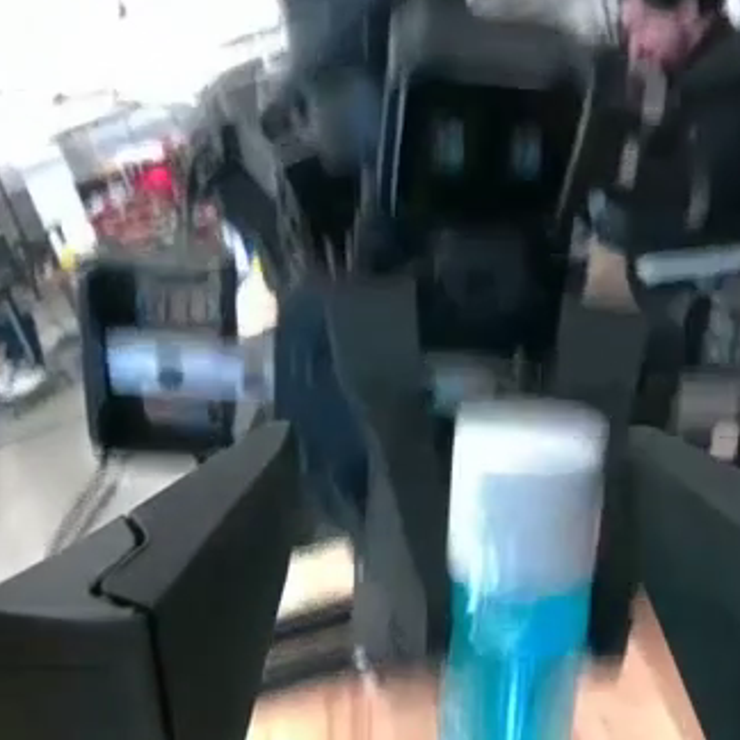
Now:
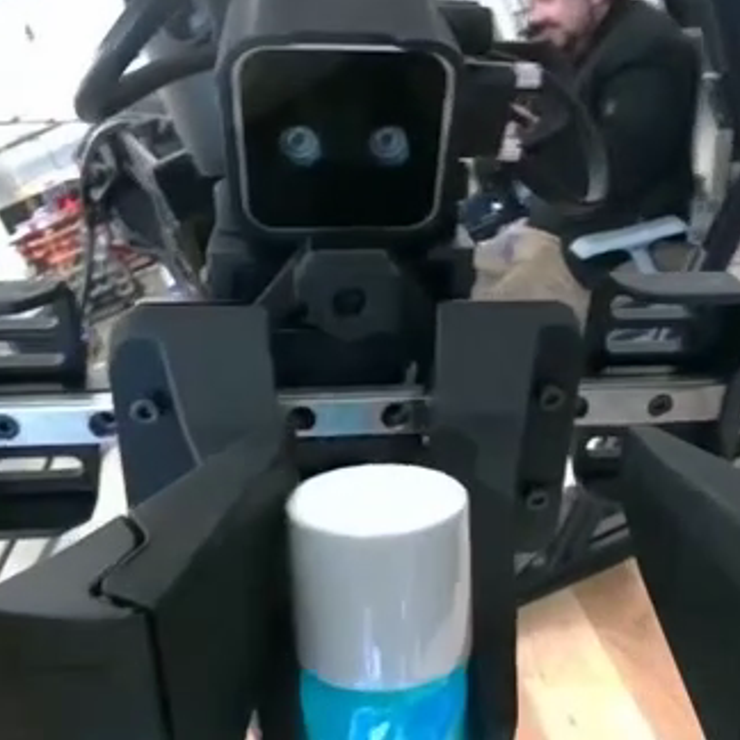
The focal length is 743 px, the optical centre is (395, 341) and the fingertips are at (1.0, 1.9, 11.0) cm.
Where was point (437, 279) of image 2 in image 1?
[553, 272]
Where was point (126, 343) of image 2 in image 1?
[295, 301]
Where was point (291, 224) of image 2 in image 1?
[429, 216]
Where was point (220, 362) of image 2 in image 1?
[375, 324]
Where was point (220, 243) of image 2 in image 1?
[365, 227]
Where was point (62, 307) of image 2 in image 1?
[225, 278]
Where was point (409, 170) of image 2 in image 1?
[536, 182]
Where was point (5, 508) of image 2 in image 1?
[157, 441]
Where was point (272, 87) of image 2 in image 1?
[430, 105]
